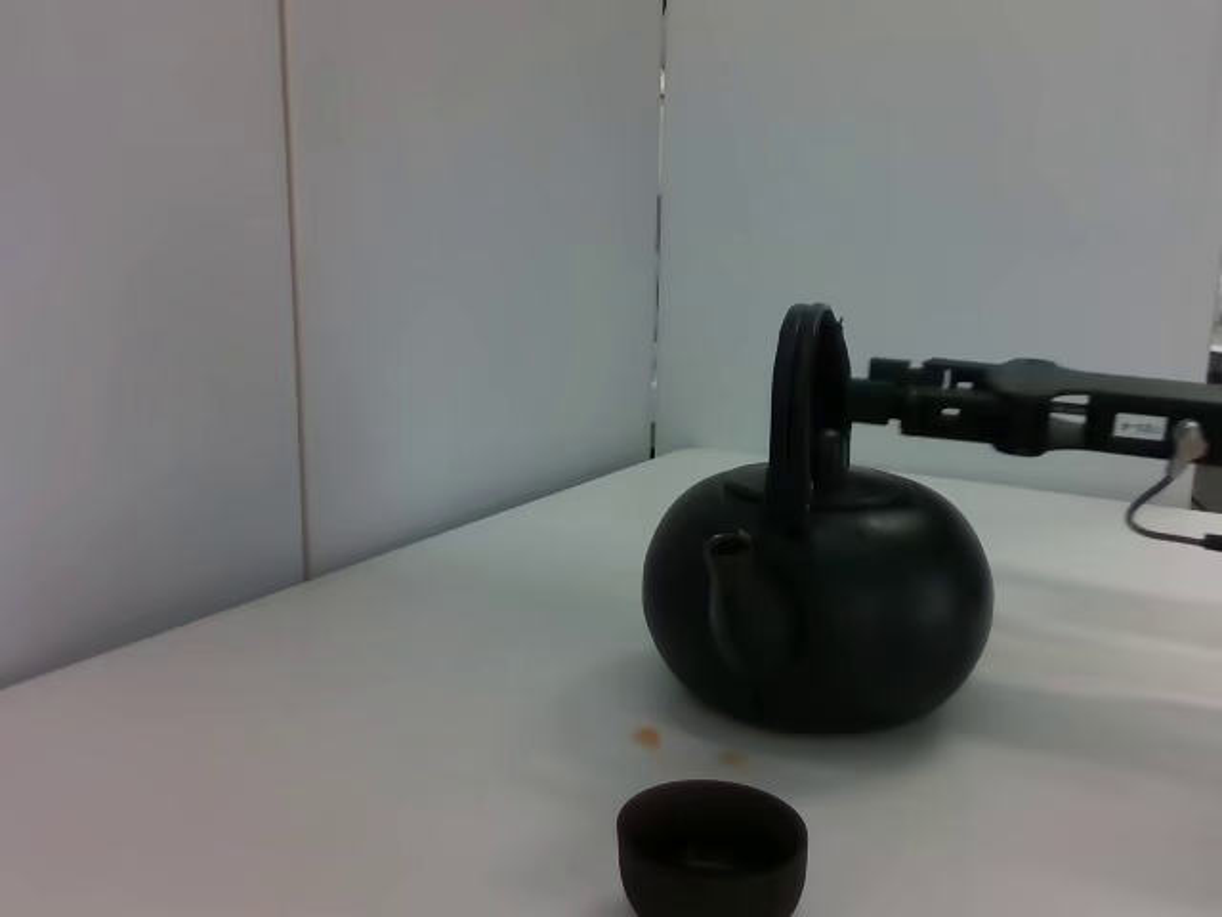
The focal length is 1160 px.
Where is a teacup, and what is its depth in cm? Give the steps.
Position in the image: (711, 849)
Edge pixels: (617, 848), (806, 848)
Apparent span = 806 - 617 = 189 px
Actual span ≈ 4.9 cm
Depth = focal length · actual span / apparent span = 1160 · 4.9 / 189 = 30.1 cm
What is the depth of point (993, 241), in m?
0.801
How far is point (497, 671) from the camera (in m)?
0.498
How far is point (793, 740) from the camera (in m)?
0.434
